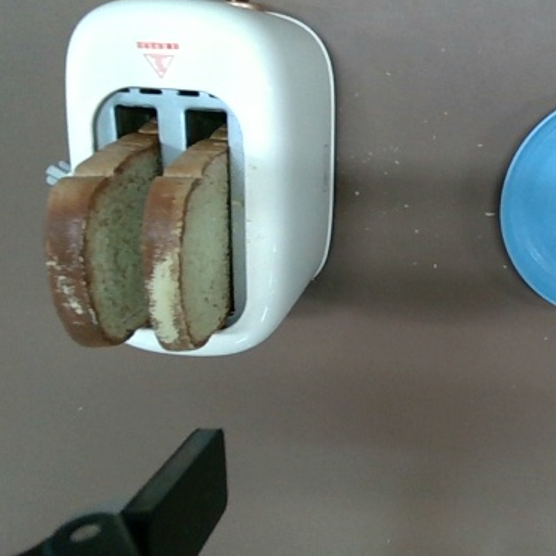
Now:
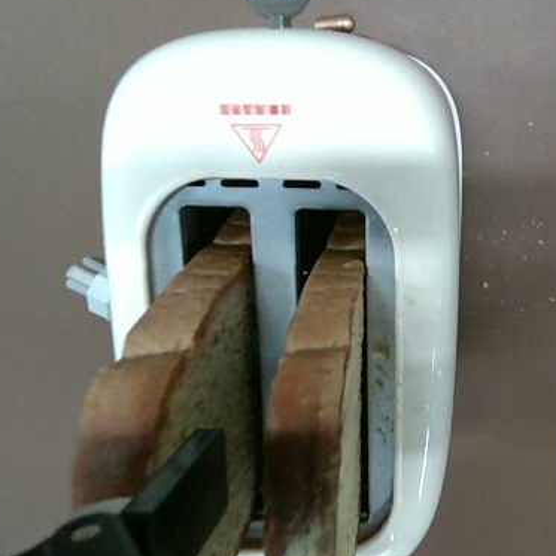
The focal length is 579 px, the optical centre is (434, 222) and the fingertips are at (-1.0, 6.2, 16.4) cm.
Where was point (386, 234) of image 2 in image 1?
[238, 125]
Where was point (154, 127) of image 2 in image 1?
[97, 54]
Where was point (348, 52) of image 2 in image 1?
[213, 13]
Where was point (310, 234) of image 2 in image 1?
[197, 127]
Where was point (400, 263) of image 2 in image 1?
[246, 143]
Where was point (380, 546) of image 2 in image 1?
[237, 328]
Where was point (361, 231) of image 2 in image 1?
[227, 126]
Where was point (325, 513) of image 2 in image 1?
[174, 251]
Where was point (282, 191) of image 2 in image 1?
[176, 97]
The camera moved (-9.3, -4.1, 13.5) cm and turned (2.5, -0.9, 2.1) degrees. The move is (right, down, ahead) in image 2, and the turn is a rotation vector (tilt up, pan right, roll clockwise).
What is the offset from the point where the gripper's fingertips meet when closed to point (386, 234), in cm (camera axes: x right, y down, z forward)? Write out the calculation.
Match in image 1: (238, 125)
Lens distortion: small
Corrected for the turn = (238, 125) rotated by (-2.5, 0.9, -2.1) degrees = (246, 158)
Disparity in x = 246 - 386 = -140 px
Pixels from centre = 246 - 434 = -188 px
Depth = (focal length * move right - pixels from centre * move ahead) / disparity = (579 * (-9.3) - (-188) * 13.5) / (-140) = (-5384.7 - (-2538)) / (-140) = -2846.7 / (-140) = 20.3 cm
Right of the camera = (x - centre x) * depth / focal length = (386 - 434) * 20.3 / 579 = -1.7 cm
Down from the camera = (y - centre y) * depth / focal length = (234 - 222) * 20.3 / 579 = 0.4 cm
Offset = (right, down, depth) - fingertips = (-1.7, 0.4, 20.3) - (-1.0, 6.2, 16.4) = (-0.7, -5.8, 3.9) cm
Would closing now pinch that exact spot? no
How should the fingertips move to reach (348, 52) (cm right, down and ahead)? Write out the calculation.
Match in image 1: (213, 13)
Lens distortion: small
Corrected for the turn = (213, 13) rotated by (-2.5, 0.9, -2.1) degrees = (220, 50)
Disparity in x = 220 - 348 = -128 px
Pixels from centre = 220 - 434 = -214 px
Depth = (focal length * move right - pixels from centre * move ahead) / disparity = (579 * (-9.3) - (-214) * 13.5) / (-128) = (-5384.7 - (-2889)) / (-128) = -2495.7 / (-128) = 19.5 cm
Right of the camera = (x - centre x) * depth / focal length = (348 - 434) * 19.5 / 579 = -2.9 cm
Down from the camera = (y - centre y) * depth / focal length = (52 - 222) * 19.5 / 579 = -5.7 cm
Offset = (right, down, depth) - fingertips = (-2.9, -5.7, 19.5) - (-1.0, 6.2, 16.4) = (-1.9, -11.9, 3.1) cm
Would closing now pinch that exact spot? no
